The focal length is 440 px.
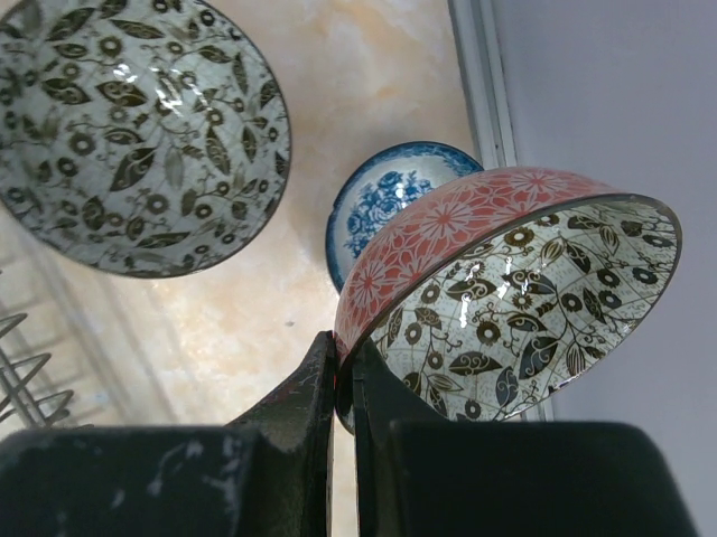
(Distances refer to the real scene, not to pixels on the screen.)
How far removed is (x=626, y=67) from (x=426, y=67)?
120 millimetres

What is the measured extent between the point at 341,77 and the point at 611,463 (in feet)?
0.95

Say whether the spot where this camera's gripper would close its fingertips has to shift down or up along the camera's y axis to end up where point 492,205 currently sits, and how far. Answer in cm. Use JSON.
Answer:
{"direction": "up", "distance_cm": 3.6}

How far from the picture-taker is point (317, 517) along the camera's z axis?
64 mm

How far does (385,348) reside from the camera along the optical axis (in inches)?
6.40

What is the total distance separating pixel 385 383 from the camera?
3.69 inches

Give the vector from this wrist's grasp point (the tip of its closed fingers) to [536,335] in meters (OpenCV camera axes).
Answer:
(0.073, 0.004, 0.021)

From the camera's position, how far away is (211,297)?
30.3 cm

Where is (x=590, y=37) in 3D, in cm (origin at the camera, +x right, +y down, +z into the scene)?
(13.9, -14.1, 26.0)

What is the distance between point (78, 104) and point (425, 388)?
0.639ft

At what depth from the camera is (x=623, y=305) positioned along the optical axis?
0.15m

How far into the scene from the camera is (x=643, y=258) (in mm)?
144

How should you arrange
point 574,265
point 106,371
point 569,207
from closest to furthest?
point 569,207
point 574,265
point 106,371

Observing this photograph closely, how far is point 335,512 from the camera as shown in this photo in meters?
0.07

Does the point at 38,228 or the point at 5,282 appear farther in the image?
the point at 5,282

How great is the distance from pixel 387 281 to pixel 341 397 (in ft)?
0.10

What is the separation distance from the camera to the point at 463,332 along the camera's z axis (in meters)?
0.17

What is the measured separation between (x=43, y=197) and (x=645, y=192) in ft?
1.03

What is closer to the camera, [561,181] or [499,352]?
[561,181]

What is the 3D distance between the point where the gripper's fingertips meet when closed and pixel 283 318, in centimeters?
18.1

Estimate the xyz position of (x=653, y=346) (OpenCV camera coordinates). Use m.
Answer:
(0.204, 0.051, 0.300)

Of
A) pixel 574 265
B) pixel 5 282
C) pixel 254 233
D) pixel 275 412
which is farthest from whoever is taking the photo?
pixel 5 282

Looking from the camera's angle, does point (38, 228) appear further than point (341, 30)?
No

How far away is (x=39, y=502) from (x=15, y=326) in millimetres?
313

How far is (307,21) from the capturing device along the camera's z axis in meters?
0.27

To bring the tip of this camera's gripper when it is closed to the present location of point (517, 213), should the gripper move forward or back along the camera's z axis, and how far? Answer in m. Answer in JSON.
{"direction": "back", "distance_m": 0.052}

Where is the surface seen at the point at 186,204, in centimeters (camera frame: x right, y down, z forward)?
(-8.8, -3.5, 22.3)
